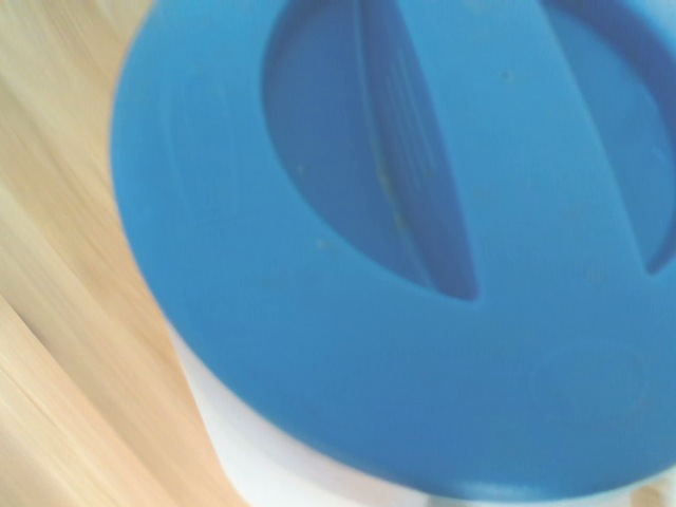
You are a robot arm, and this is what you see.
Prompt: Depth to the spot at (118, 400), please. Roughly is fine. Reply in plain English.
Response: It's roughly 0.49 m from the lens.

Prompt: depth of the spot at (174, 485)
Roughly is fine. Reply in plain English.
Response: The spot at (174, 485) sits about 0.48 m away.

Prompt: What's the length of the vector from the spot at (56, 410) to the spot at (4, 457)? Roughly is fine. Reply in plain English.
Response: Straight line: 0.05 m.

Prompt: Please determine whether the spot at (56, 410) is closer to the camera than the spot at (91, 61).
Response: yes

